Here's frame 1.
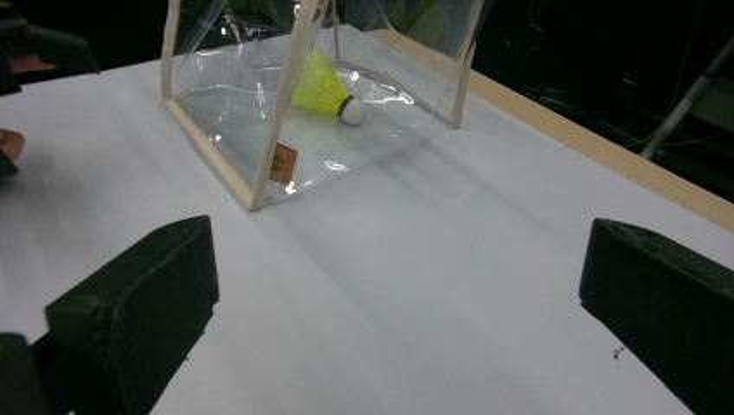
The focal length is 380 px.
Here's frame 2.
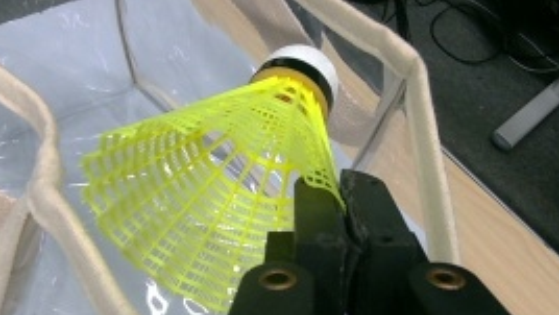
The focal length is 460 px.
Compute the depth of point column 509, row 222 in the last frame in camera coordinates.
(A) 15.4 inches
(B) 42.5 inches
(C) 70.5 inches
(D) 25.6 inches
A
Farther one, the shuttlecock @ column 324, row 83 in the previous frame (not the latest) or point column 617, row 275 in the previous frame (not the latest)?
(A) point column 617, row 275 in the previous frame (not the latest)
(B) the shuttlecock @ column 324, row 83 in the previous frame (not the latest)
B
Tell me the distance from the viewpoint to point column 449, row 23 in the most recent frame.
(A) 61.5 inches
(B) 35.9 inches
A
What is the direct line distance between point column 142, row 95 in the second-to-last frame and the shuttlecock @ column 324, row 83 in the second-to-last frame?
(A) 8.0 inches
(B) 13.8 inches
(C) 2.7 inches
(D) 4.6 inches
A
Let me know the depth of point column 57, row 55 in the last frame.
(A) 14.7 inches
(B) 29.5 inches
A
